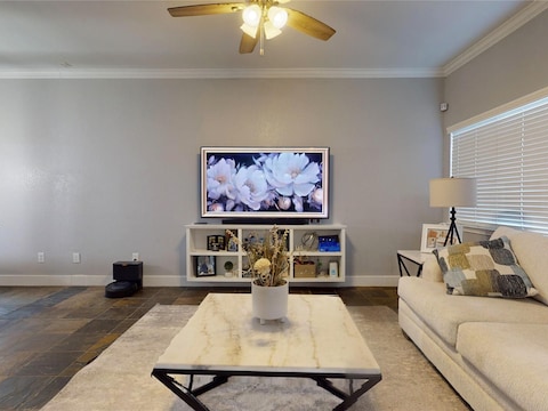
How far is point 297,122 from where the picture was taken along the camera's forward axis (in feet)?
13.3

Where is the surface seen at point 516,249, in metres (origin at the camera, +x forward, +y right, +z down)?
(2.33, 1.72, 0.31)

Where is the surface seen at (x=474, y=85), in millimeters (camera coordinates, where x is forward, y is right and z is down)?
(3456, 2111, -1270)

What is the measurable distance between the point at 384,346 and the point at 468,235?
6.01ft

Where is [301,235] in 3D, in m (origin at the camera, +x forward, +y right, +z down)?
(4.06, 0.35, 0.38)

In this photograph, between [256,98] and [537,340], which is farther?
[256,98]

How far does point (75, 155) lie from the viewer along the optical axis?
4.07 meters

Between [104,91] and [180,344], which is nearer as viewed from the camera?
[180,344]

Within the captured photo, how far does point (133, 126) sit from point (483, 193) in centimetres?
407

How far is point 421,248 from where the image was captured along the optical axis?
3606mm

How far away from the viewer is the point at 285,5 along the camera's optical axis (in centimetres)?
264

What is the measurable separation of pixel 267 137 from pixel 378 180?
149 centimetres

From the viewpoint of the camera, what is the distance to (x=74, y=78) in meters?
4.02

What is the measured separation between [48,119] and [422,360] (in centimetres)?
477

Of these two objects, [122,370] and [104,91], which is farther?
[104,91]

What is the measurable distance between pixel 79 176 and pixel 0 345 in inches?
85.7

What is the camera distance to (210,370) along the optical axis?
1.30 m

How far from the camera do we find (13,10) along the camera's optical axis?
272cm

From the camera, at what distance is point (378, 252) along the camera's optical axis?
162 inches

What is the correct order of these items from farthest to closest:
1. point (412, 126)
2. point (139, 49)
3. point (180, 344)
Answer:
point (412, 126) → point (139, 49) → point (180, 344)

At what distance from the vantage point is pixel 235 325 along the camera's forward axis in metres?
1.71

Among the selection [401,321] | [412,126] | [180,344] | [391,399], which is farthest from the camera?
[412,126]

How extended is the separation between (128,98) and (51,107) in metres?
0.98
